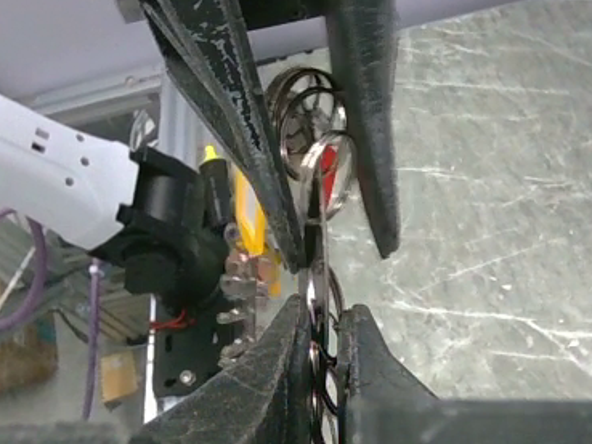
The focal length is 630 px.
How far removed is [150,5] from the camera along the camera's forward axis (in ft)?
0.570

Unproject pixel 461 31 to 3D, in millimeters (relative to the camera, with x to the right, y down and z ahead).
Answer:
(171, -197, 643)

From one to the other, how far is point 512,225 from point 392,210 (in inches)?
15.56

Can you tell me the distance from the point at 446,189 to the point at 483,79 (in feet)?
0.430

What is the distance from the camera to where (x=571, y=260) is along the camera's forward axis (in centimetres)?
48.6

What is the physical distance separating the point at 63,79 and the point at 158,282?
394 millimetres

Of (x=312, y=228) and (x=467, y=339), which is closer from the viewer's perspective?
(x=312, y=228)

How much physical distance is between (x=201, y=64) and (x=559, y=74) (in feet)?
1.727

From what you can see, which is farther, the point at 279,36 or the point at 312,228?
the point at 279,36

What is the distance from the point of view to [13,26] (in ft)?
2.271

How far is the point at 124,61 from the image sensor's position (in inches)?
29.16

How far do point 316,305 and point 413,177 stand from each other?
440 millimetres

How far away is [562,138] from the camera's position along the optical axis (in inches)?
21.45

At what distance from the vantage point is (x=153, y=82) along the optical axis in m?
0.725

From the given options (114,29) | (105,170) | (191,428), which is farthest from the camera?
(114,29)

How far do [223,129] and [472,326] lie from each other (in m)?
0.357

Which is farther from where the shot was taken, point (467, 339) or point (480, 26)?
point (480, 26)

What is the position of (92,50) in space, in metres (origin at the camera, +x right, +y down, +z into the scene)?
(-0.224, -0.190, 0.725)

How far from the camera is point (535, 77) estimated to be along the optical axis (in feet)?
1.924

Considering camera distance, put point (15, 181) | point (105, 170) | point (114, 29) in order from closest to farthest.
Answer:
point (15, 181), point (105, 170), point (114, 29)

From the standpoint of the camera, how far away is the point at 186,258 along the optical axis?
0.467 metres

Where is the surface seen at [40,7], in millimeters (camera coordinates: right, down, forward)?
(-259, -220, 674)

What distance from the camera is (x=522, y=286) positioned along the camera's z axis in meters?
0.487
